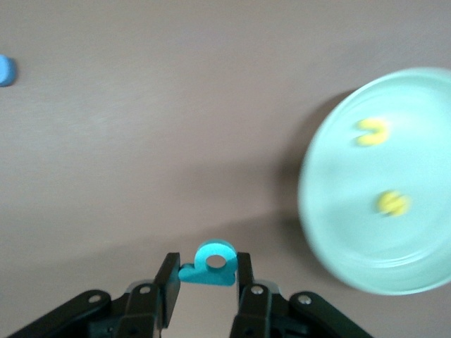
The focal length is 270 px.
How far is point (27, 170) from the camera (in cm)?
22.7
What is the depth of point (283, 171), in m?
0.249
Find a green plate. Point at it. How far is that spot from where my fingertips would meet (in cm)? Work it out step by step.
Where the fingertips would meet: pixel (209, 269), depth ≈ 16.4 cm
Green plate: pixel (375, 190), depth ≈ 25.5 cm
Ahead = object depth - fingertip depth = 25.5 - 16.4 = 9.1 cm
Right of the fingertips ≈ 15.0 cm
Down from the fingertips ≈ -4.1 cm
Distance = sqrt(ahead^2 + right^2 + down^2) = sqrt(9.1^2 + 15.0^2 + (-4.1)^2) = 18.0 cm
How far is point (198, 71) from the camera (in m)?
0.232
